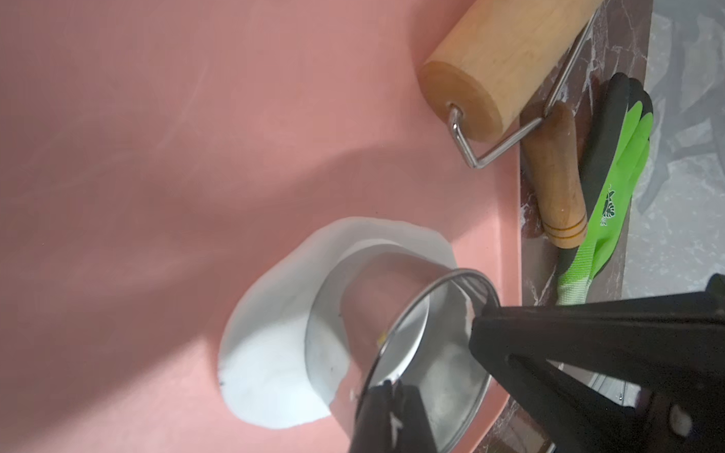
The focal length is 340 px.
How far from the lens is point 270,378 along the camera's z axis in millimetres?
120

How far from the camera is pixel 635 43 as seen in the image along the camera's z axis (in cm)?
30.9

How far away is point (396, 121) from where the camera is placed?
138 millimetres

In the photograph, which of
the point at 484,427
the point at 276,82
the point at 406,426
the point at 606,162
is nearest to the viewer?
the point at 406,426

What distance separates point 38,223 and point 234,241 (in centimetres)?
4.2

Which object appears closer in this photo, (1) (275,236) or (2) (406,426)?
(2) (406,426)

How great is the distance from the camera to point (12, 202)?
0.257ft

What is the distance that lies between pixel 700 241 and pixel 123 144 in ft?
1.97

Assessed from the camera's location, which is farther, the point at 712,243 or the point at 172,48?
the point at 712,243

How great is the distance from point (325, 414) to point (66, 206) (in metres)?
0.11

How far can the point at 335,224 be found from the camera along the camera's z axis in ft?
0.42

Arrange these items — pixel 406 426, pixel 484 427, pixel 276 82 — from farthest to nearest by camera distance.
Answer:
pixel 484 427
pixel 276 82
pixel 406 426

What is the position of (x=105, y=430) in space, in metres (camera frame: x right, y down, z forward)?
(-0.066, 0.049, 0.098)

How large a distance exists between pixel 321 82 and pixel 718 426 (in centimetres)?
14.1

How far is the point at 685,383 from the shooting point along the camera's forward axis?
0.280 ft

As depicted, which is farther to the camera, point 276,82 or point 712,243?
point 712,243

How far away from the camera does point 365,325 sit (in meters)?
0.10

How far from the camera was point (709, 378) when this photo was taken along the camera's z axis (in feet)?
0.27

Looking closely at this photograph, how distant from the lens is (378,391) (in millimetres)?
91

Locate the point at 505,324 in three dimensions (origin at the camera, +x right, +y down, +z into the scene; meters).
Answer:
(0.053, 0.034, 0.125)

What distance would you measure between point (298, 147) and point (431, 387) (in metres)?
0.10

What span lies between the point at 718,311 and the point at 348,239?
0.391 feet

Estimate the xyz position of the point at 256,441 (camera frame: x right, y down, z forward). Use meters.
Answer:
(-0.036, 0.070, 0.128)
